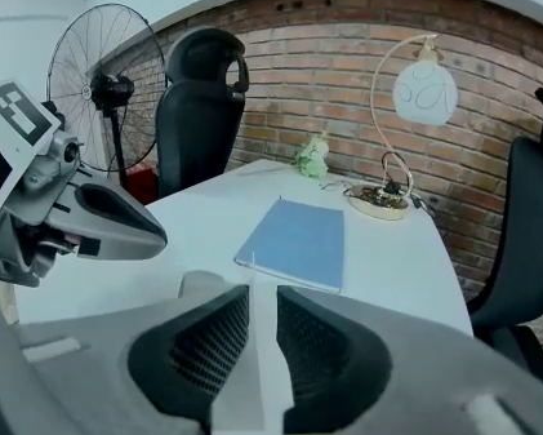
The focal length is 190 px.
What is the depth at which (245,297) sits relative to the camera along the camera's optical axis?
0.358ft

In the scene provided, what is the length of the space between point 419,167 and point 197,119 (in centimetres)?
71.0

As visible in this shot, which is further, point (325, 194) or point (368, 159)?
point (368, 159)

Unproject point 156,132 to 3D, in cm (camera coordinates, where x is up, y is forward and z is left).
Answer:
(17.1, 34.4, 23.8)

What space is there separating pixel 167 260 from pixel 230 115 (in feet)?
1.729

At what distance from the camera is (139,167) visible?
4.055 ft

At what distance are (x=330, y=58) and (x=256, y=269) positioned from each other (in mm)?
716

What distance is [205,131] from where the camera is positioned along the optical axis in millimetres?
489

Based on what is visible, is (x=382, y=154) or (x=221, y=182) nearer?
(x=221, y=182)

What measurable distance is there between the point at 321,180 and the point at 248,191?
0.824 feet

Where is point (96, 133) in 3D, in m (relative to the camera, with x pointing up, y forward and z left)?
(0.977, 1.782, 2.178)

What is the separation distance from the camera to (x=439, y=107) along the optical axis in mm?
258

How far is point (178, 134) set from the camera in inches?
14.87

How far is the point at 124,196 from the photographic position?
6.65 inches

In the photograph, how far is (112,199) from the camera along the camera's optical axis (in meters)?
0.156

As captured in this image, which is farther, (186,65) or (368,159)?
(368,159)

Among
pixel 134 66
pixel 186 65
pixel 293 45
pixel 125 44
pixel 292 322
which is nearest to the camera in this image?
pixel 292 322

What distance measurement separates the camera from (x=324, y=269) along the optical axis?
269 mm

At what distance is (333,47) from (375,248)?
671 millimetres

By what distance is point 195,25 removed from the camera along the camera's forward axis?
0.691 metres

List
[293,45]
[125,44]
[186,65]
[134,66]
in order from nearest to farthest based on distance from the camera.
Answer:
[186,65]
[293,45]
[125,44]
[134,66]

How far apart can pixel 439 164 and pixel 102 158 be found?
3.153m

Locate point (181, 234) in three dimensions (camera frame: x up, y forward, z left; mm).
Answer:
(-31, 322, 155)
